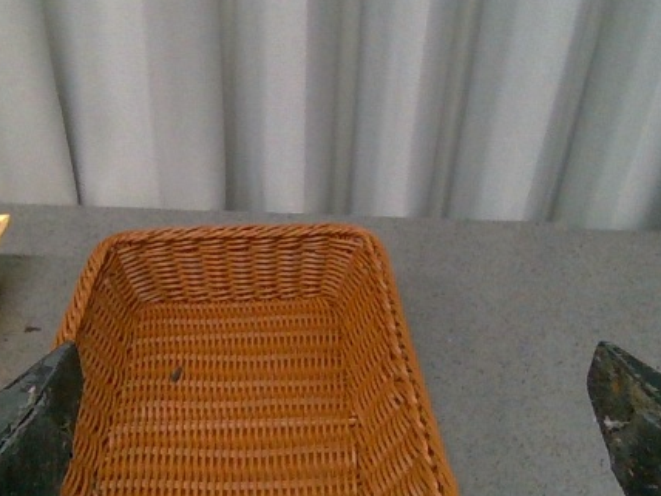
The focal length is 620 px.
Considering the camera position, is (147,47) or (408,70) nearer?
(147,47)

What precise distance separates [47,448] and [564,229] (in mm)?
686

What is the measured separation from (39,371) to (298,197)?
0.608m

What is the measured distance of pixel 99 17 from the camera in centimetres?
56.3

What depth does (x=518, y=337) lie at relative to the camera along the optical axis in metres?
0.537

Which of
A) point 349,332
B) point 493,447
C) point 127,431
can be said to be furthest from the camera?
point 349,332

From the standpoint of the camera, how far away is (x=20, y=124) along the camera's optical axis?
2.002ft

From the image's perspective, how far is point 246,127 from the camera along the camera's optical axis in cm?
65.4

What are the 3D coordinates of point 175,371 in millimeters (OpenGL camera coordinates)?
(-117, -93, -460)

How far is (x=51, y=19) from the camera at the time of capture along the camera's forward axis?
1.891 ft

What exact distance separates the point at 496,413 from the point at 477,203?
0.310 m

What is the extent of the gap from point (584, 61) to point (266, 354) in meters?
0.434

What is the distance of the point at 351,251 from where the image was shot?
53.5 centimetres

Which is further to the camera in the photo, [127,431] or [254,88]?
[254,88]

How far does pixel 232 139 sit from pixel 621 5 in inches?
16.08

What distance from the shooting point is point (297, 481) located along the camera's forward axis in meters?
0.389

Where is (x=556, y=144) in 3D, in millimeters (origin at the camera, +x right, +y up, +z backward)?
(240, 111, -674)

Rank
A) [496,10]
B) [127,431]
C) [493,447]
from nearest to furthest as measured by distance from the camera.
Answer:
[127,431], [493,447], [496,10]

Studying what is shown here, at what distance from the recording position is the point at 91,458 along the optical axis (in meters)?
0.380

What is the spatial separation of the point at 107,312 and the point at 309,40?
1.037ft

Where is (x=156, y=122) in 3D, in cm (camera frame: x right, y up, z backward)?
(-17.8, 12.9, -61.4)

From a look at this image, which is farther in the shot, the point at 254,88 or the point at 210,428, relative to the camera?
the point at 254,88

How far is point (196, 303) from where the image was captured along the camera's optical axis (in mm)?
530
